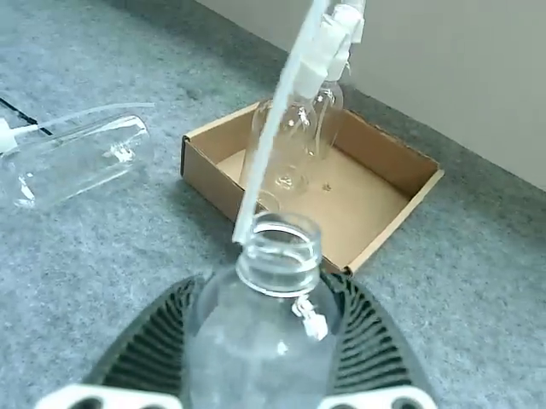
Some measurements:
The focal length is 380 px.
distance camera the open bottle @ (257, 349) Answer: It's 9.5 centimetres away.
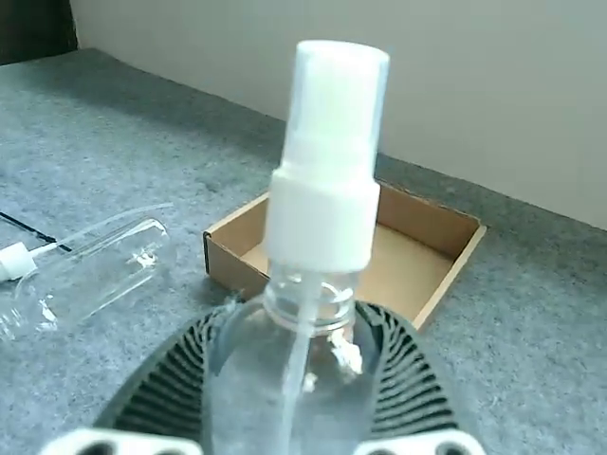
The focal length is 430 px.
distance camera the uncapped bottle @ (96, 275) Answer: It's 30.8 centimetres away.
